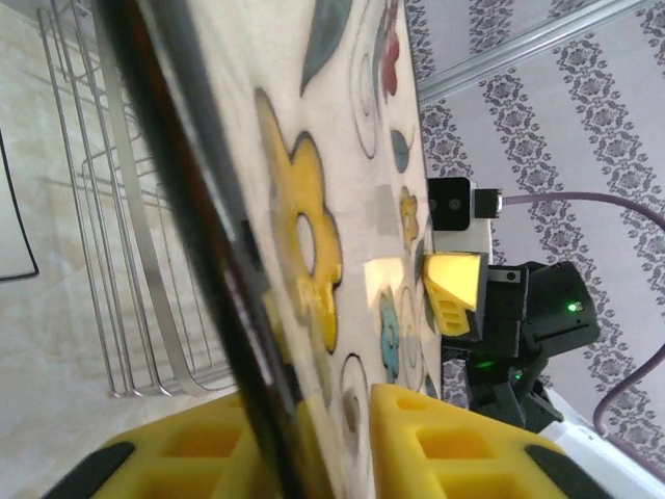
**Estimate the depth separation of the spot at pixel [491, 171] relative to the spot at pixel [97, 84]. Answer in a sentence.**
The spot at pixel [491, 171] is farther from the camera than the spot at pixel [97, 84] by 324 millimeters.

**Estimate the depth separation of the spot at pixel [565, 384] relative to the spot at pixel [236, 444]. Answer in a sentence.**
The spot at pixel [565, 384] is farther from the camera than the spot at pixel [236, 444] by 659 millimeters.

**Estimate the depth separation of the spot at pixel [494, 212] relative to the spot at pixel [540, 457]. Answer in a sentence.**
The spot at pixel [494, 212] is farther from the camera than the spot at pixel [540, 457] by 241 millimeters.

**Checking: how far is the spot at pixel [236, 444] from the spot at pixel [494, 212]? Answer in a sentence.**
The direct distance between the spot at pixel [236, 444] and the spot at pixel [494, 212] works out to 280 millimeters.

**how far away is the spot at pixel [540, 457] from the spot at pixel [491, 171]
Reply in plain English.**
Straight-line distance, the spot at pixel [491, 171] to the spot at pixel [540, 457]: 791 millimeters.

**Please determine how far apart the spot at pixel [565, 384] and the spot at pixel [97, 84] are. Answer in a sentence.**
The spot at pixel [565, 384] and the spot at pixel [97, 84] are 850 millimeters apart.

**Would you say the spot at pixel [622, 209] sits under 1100 millimeters away from the camera? Return a boolean.**
True

